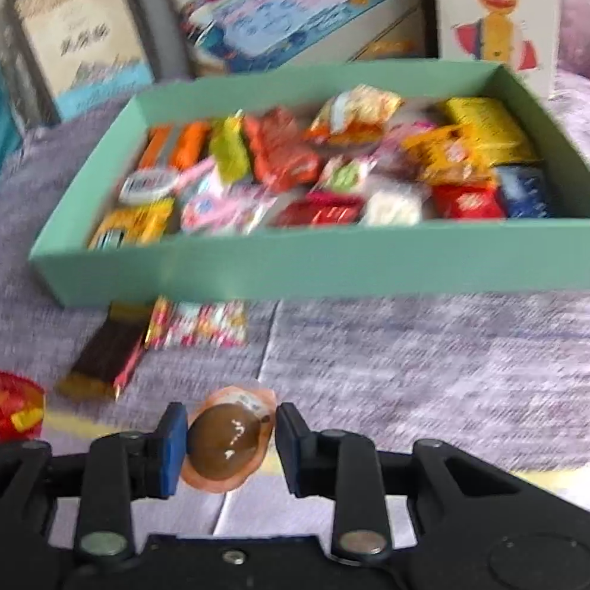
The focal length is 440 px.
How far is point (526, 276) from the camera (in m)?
0.216
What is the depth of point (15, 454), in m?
0.083
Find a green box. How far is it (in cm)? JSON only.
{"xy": [334, 266], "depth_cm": 23.7}
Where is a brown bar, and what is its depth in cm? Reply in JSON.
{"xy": [107, 354], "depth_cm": 26.5}
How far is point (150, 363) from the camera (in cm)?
26.2
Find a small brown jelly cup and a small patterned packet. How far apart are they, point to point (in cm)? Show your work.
Small brown jelly cup: at (224, 449), depth: about 12.8 cm
Small patterned packet: at (197, 322), depth: about 25.9 cm
Difference across the image: about 3.8 cm
Depth difference = 25.9 - 12.8 = 13.1 cm
Total distance = sqrt(difference across the image^2 + depth difference^2) = sqrt(3.8^2 + 13.1^2) = 13.6 cm
